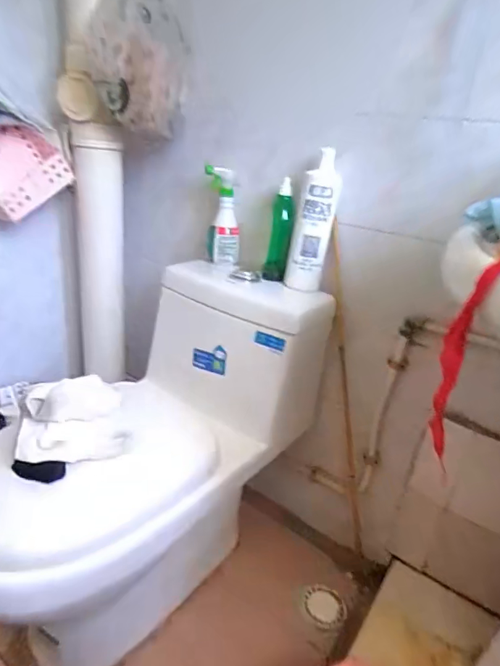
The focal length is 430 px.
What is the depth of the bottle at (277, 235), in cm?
92.4
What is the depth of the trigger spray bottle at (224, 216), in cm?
99.6
